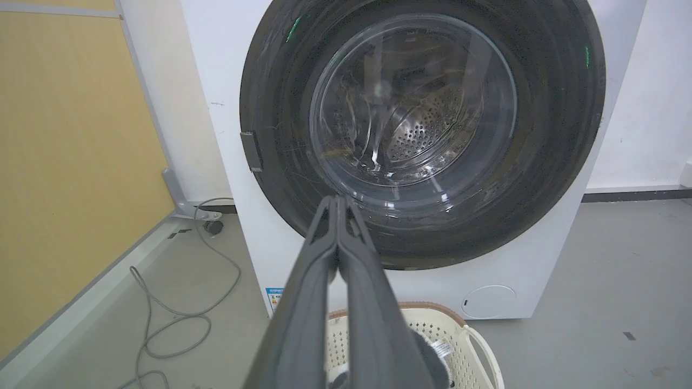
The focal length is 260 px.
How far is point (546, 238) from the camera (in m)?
0.475
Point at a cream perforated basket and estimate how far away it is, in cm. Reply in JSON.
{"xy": [431, 319], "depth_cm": 49.7}
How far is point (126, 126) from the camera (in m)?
0.841
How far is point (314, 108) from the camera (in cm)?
41.0
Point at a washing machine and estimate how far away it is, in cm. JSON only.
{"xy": [417, 106], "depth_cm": 42.6}
